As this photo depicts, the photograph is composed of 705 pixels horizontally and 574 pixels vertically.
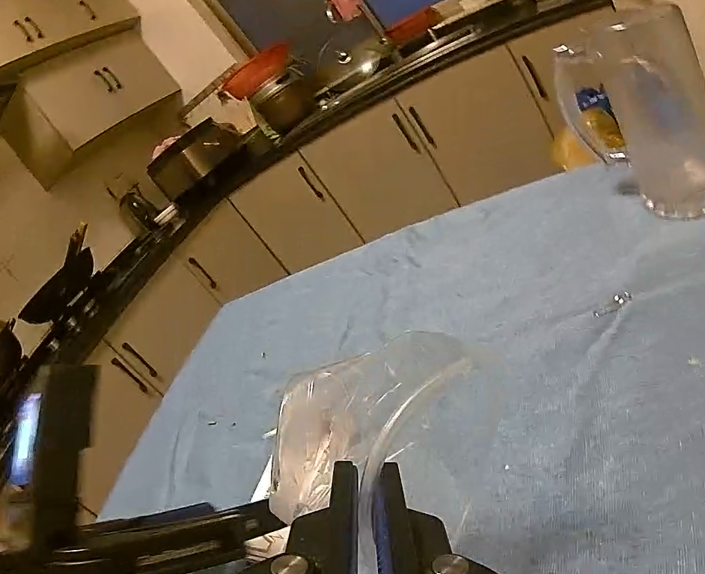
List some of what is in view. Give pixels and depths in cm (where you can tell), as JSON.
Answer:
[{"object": "blue tablecloth", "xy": [702, 475], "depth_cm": 14.4}, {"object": "glass pitcher", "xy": [657, 115]}, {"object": "clear plastic wrapper", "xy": [365, 390]}]

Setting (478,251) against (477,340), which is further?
(478,251)

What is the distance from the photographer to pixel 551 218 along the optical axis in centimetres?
36.7

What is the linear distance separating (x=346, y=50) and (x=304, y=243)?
0.844m

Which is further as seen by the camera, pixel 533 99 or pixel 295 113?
pixel 295 113

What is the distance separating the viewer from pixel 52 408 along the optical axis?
0.542ft

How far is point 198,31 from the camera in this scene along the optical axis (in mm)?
1750

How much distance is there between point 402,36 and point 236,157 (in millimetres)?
767

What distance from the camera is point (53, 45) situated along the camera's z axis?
128.0 centimetres

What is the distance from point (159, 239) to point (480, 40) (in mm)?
1154

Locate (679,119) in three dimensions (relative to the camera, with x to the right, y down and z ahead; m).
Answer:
(0.224, -0.127, 0.247)

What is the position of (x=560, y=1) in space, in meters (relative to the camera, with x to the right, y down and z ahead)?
(0.576, -0.841, 1.037)

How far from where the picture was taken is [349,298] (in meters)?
0.453

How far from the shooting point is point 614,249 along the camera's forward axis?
292 millimetres

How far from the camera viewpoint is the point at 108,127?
60.43 inches

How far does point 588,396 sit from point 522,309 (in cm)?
9.5

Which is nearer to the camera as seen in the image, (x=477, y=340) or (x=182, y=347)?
(x=477, y=340)

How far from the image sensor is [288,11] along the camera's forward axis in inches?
66.81
